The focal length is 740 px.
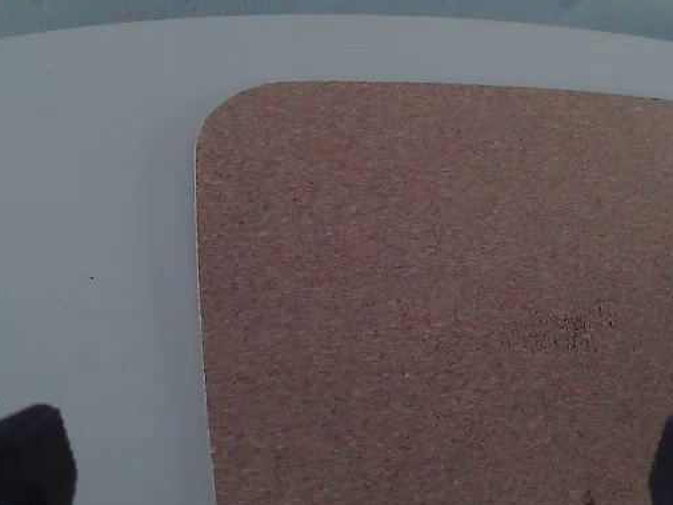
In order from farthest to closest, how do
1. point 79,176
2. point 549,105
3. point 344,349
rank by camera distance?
1. point 549,105
2. point 79,176
3. point 344,349

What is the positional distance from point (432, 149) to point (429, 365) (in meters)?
0.092

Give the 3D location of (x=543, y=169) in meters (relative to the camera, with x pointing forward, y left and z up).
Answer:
(0.293, -0.085, 0.035)

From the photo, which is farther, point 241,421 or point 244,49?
point 244,49

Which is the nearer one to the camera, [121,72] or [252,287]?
[252,287]

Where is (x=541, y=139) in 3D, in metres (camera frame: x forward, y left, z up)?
(0.302, -0.087, 0.049)

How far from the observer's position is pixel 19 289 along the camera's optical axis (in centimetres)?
23.8

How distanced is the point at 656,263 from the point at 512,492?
0.119 meters

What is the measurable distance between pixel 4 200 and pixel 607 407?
237 mm

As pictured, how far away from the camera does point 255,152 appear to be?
0.277m

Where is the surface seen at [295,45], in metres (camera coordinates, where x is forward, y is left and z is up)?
(0.314, 0.019, 0.092)

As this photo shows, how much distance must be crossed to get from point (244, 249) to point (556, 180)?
131 mm

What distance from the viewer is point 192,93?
0.292 meters

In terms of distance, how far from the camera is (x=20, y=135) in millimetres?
271

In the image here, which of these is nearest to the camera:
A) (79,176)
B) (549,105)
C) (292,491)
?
(292,491)

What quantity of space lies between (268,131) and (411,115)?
6.0 centimetres

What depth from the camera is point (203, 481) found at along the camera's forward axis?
21.4 cm

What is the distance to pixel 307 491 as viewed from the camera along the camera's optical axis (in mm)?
216

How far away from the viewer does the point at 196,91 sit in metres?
0.293

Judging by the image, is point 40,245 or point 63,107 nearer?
point 40,245

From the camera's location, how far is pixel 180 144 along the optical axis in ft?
0.912

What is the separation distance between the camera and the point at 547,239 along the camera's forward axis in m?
0.275

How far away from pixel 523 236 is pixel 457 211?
0.089 feet
